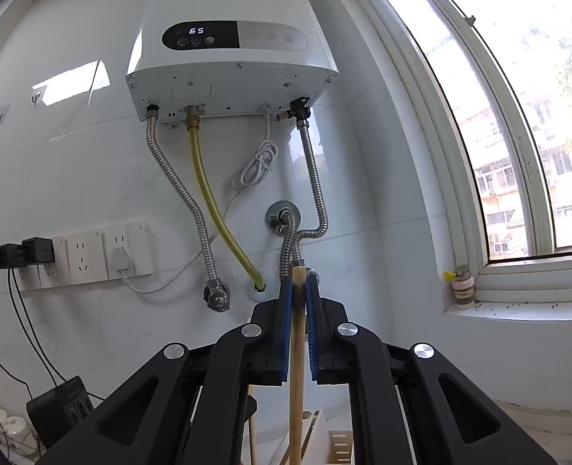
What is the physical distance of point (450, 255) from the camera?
403 mm

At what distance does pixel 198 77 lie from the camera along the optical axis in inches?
11.60

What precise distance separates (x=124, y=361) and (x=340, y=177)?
0.566 meters

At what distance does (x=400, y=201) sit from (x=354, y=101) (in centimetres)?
26.3

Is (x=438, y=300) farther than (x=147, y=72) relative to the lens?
Yes

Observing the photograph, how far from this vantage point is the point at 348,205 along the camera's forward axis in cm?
50.8

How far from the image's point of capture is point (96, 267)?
1.081ft

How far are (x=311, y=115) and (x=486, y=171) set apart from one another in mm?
387

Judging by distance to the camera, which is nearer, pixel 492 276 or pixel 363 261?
pixel 492 276

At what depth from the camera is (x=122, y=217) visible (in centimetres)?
36.0

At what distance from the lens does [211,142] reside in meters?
0.422

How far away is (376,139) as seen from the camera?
1.566 ft

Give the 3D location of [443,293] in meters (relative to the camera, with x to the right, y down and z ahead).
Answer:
(0.291, 0.118, 0.386)

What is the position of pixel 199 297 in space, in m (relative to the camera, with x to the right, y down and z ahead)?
(-0.147, 0.110, 0.394)

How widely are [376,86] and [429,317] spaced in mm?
489

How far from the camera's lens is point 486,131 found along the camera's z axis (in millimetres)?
319

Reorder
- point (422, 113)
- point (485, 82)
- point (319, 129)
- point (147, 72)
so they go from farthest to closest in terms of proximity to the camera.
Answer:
point (319, 129), point (422, 113), point (485, 82), point (147, 72)
